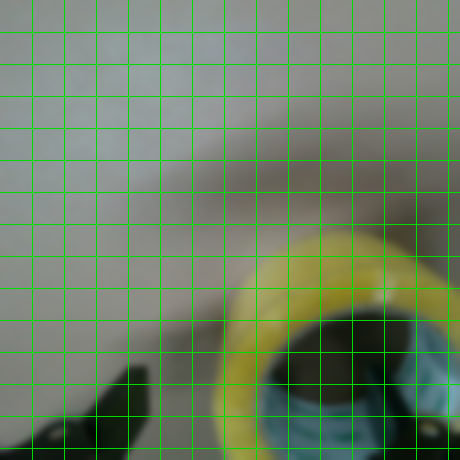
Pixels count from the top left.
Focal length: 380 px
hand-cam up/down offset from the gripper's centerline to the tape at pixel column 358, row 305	4.1 centimetres up
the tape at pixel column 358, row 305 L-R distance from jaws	3.5 centimetres to the right
